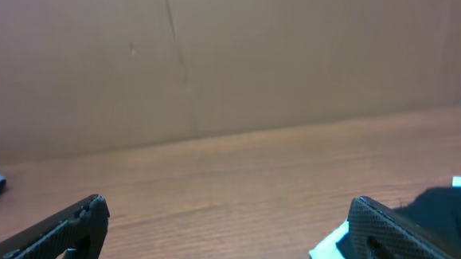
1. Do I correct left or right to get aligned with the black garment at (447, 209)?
Right.
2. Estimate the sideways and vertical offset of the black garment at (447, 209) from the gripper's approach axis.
Right 279 mm, down 175 mm.
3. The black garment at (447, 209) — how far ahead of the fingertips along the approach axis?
177 mm.
